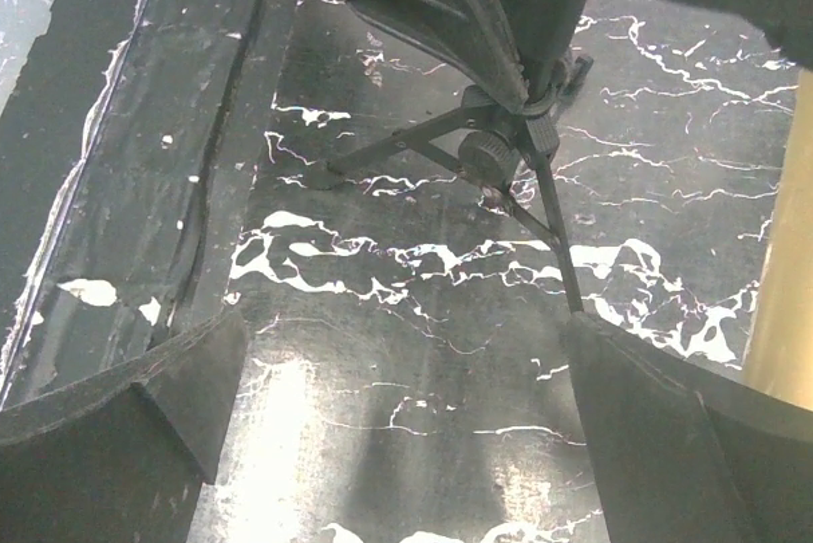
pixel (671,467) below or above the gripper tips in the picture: below
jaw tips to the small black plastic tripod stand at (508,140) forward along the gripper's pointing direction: 94 millimetres
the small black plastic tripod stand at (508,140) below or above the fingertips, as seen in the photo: above
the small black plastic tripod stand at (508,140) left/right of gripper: right
